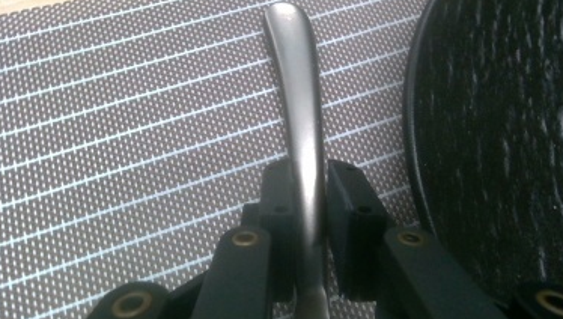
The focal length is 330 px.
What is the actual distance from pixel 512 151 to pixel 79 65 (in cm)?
15.6

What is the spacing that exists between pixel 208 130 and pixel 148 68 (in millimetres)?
34

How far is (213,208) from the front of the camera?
0.361ft

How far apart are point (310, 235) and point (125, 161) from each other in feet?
0.229

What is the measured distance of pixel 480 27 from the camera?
113 millimetres

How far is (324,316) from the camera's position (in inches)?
3.34

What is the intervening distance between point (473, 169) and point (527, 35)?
5.9 cm

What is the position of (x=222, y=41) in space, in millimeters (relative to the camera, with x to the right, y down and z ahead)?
(-23, -46, 128)

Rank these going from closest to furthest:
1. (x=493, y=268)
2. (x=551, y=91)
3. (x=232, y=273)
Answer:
(x=232, y=273) < (x=493, y=268) < (x=551, y=91)

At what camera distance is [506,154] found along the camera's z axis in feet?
0.349

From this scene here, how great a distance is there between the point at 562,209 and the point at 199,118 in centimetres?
12.5

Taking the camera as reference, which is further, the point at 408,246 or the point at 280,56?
the point at 280,56

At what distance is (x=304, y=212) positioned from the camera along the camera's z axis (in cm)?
9.0

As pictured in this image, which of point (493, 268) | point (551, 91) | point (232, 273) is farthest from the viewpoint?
point (551, 91)

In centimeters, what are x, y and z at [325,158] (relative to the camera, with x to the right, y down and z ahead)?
(1.3, 0.0, 9.9)

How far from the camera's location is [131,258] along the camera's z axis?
10.4 cm

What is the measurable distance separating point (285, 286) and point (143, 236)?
0.181ft

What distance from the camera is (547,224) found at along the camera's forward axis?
102 mm

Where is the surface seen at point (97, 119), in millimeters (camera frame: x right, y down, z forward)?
(-67, -14, 116)

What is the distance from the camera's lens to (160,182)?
111 mm

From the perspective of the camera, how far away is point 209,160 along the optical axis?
0.115 metres

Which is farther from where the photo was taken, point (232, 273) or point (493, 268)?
point (493, 268)
